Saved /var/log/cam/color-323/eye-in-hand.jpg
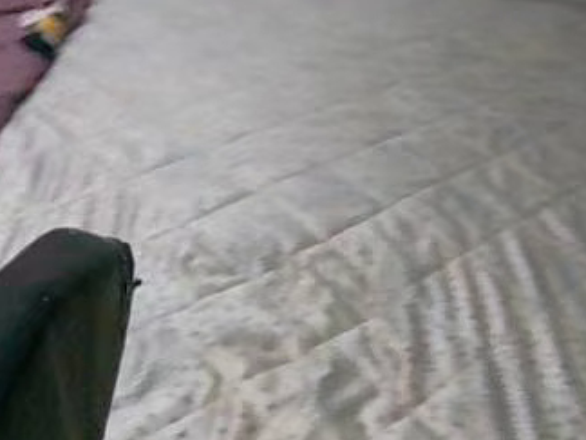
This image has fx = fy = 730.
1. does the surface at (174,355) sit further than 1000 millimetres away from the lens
no
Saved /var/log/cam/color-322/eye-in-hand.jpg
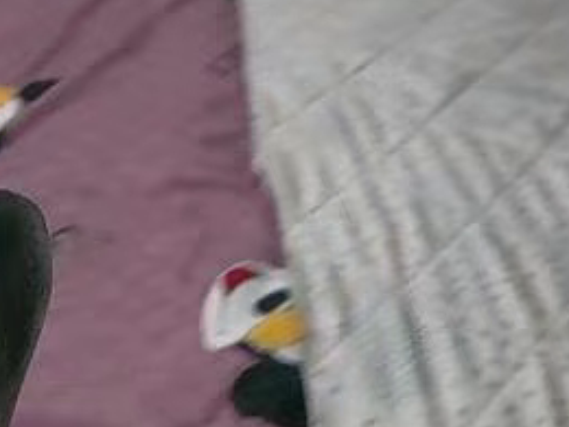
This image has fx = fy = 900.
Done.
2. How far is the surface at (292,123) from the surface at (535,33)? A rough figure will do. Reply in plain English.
Between the surface at (292,123) and the surface at (535,33), the distance is 259 millimetres.
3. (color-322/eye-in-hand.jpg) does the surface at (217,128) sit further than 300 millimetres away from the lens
yes
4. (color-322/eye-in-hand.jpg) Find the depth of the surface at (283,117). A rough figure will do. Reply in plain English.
The surface at (283,117) is at a depth of 723 millimetres.
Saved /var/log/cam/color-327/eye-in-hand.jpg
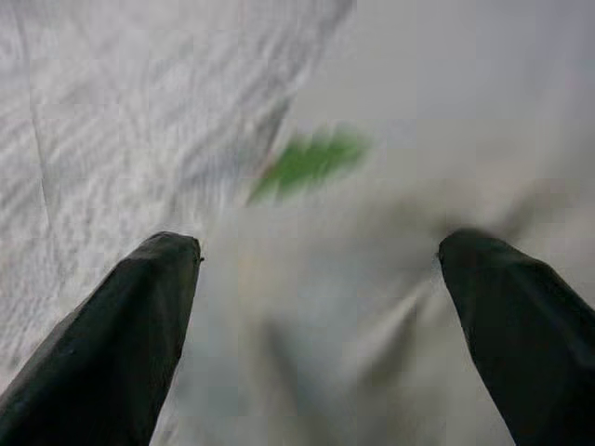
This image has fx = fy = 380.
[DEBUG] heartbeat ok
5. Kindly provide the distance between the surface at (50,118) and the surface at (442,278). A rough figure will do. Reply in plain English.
The real-world distance between the surface at (50,118) and the surface at (442,278) is approximately 470 millimetres.
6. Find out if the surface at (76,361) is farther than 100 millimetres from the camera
no
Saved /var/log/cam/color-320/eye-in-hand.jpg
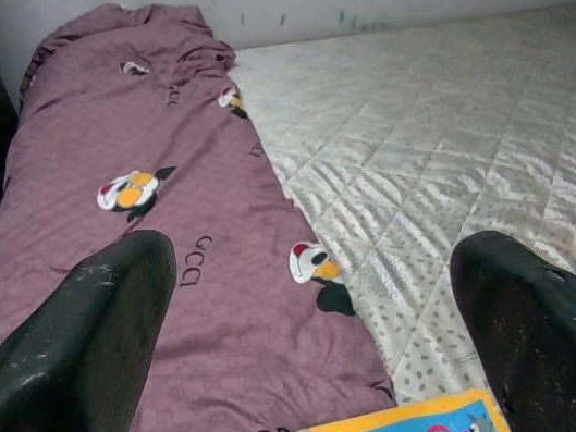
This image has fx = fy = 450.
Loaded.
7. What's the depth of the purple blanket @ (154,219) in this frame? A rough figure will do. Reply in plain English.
The image puts the purple blanket @ (154,219) at a depth of 619 millimetres.
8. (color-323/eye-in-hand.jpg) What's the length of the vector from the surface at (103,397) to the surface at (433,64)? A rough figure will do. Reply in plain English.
A string stretched from the surface at (103,397) to the surface at (433,64) would measure 993 millimetres.
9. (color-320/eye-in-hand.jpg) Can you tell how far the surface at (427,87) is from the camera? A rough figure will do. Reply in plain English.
The surface at (427,87) has a depth from the camera of 996 millimetres.
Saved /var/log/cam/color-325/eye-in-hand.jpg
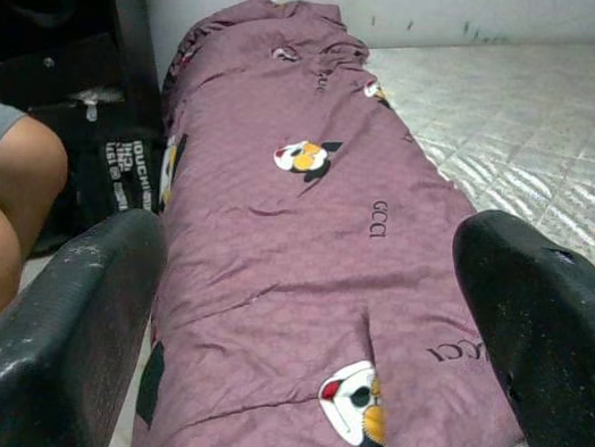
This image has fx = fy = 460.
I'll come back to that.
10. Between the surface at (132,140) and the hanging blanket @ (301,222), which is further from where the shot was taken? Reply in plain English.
Depth comparison of the hanging blanket @ (301,222) and the surface at (132,140): the farther is the surface at (132,140).
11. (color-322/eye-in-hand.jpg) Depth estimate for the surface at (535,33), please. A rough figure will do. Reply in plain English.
The surface at (535,33) is at a depth of 811 millimetres.
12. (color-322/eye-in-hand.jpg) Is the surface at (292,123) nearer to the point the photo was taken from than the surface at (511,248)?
no
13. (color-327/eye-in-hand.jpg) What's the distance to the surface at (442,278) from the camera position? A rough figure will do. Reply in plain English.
The distance between the lens and the surface at (442,278) is 105 millimetres.
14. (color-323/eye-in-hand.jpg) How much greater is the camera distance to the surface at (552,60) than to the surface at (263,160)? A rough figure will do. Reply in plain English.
Relative to the camera, the surface at (552,60) is deeper than the surface at (263,160) by 305 millimetres.
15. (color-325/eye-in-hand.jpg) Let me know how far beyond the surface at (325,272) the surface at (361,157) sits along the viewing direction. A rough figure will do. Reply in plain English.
Behind the surface at (325,272), at a greater camera distance, sits the surface at (361,157), by 232 millimetres.
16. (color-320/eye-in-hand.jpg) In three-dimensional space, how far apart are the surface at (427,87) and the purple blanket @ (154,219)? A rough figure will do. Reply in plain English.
The distance separating the surface at (427,87) and the purple blanket @ (154,219) is roughly 690 millimetres.
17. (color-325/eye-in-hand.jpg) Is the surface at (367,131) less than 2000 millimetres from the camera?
yes
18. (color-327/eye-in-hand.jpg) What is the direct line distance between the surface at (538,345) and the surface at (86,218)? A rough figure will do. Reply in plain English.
Measured point to point, the surface at (538,345) and the surface at (86,218) are 319 millimetres apart.
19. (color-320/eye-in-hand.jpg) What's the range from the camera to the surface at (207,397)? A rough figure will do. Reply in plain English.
Measured from the camera, the surface at (207,397) is 368 millimetres away.
